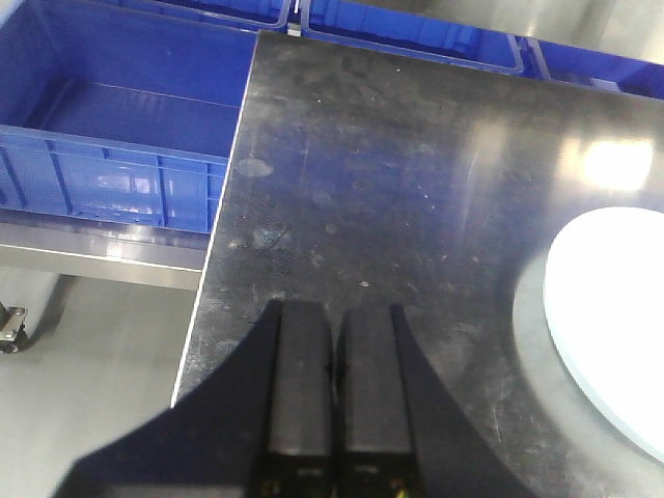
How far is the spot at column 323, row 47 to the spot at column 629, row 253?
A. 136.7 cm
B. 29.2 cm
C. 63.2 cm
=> B
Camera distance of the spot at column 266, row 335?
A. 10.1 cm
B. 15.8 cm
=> A
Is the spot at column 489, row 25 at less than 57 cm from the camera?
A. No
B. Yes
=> B
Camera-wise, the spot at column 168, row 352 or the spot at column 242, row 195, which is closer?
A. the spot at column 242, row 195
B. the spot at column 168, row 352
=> A
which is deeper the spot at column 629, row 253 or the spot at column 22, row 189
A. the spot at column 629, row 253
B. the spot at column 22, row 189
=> B
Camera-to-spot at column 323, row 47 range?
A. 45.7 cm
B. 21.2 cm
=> A
